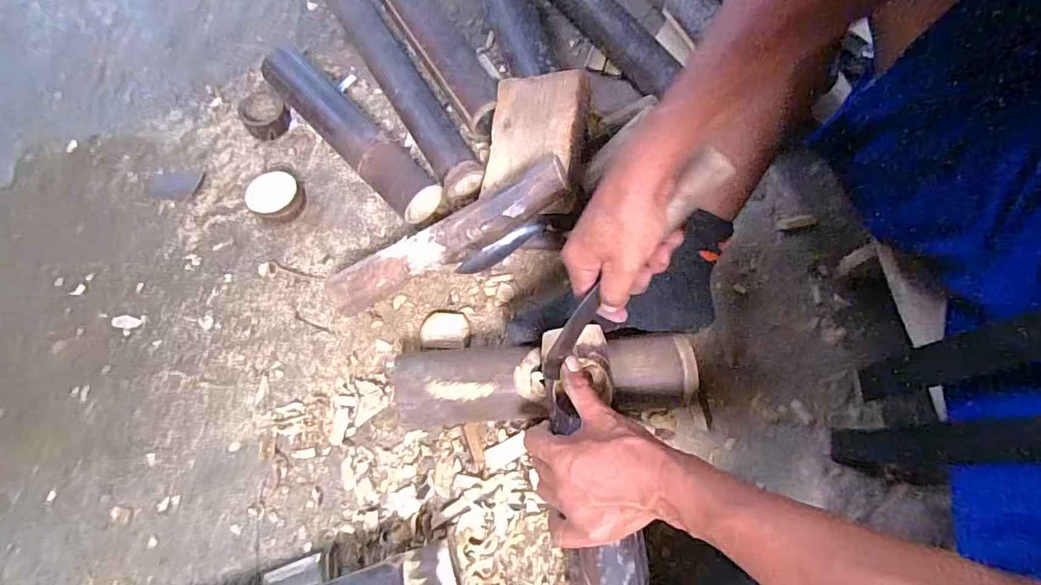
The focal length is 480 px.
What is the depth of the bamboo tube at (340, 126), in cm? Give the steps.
Edge pixels: (269, 53), (435, 213)
Actual span ≈ 29.8 cm
Span in the image = √((435 − 269)² + (213 − 53)²) = 231 px
Depth = focal length × actual span / span in the image = 480 × 29.8 / 231 = 61.9 cm
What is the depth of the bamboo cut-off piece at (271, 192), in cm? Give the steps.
Edge pixels: (243, 196), (305, 196)
Actual span ≈ 7.7 cm
Span in the image = 305 − 243 = 62 px
Depth = focal length × actual span / span in the image = 480 × 7.7 / 62 = 59.6 cm
